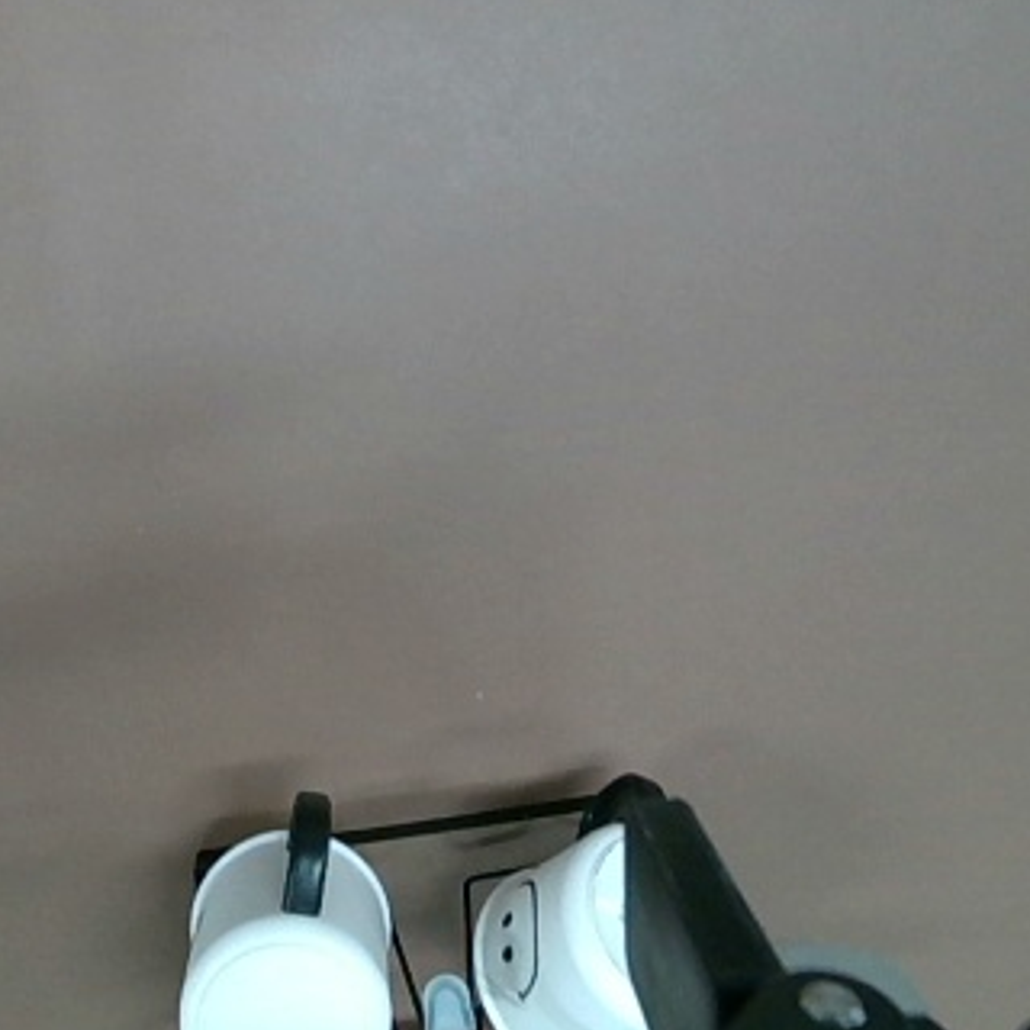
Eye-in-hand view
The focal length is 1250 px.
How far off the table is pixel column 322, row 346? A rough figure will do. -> about 0 centimeters
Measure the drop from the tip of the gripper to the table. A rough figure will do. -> about 46 centimeters
